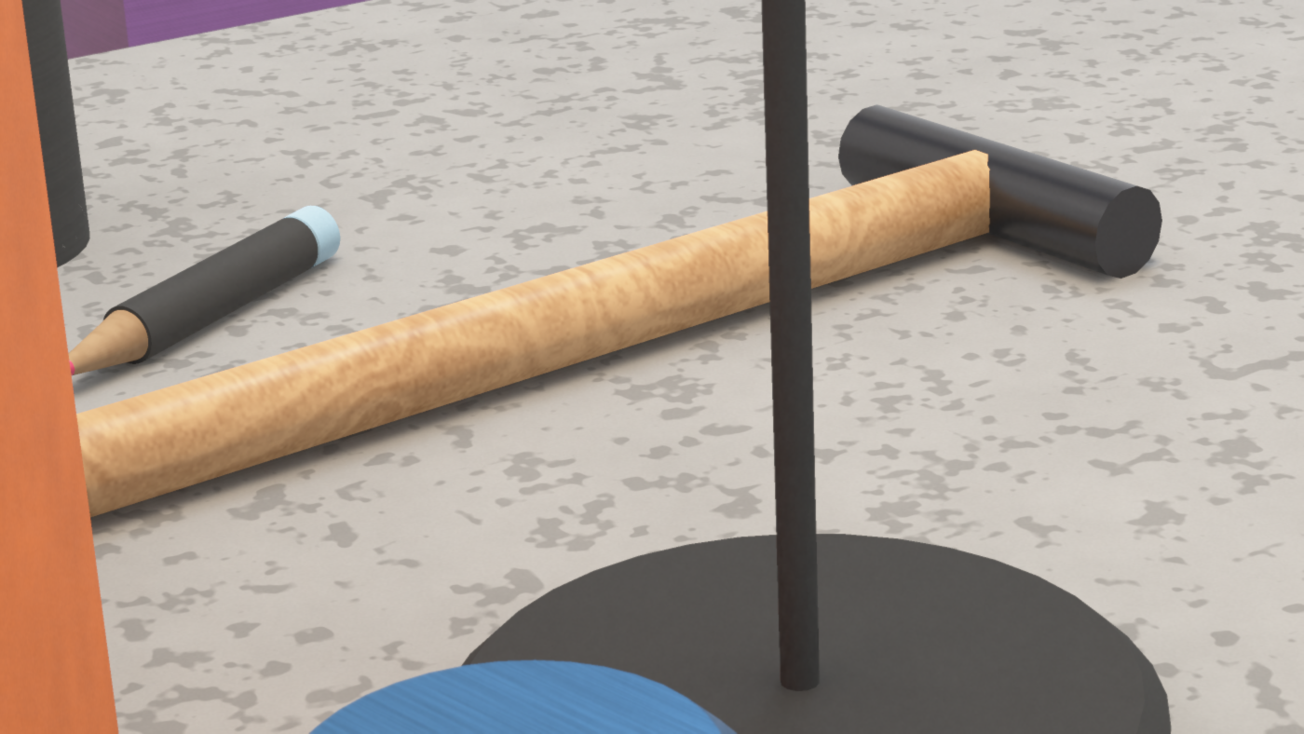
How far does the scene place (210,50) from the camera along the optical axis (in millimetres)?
1043

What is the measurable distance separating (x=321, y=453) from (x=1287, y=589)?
240mm

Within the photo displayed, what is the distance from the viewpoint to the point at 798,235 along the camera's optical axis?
488 millimetres

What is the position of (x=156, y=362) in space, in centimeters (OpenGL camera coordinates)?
(-13.5, 0.1, -74.7)

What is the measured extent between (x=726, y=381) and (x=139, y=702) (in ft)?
0.67

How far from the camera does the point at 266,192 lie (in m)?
0.88

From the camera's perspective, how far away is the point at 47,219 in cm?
49.0

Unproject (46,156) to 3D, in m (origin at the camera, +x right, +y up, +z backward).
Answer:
(-0.179, 0.062, -0.810)

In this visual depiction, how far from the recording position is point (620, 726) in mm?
284

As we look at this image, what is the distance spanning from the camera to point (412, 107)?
96.1 centimetres

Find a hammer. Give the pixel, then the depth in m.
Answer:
(616,305), 0.723 m

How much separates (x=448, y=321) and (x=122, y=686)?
157 millimetres

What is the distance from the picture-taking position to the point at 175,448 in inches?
25.68

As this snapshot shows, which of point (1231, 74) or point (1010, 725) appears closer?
point (1010, 725)

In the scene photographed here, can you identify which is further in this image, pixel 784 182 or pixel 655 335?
pixel 655 335

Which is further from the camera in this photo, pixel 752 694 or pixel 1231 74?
pixel 1231 74

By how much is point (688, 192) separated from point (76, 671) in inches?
15.87

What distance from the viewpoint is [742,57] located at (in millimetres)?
1003
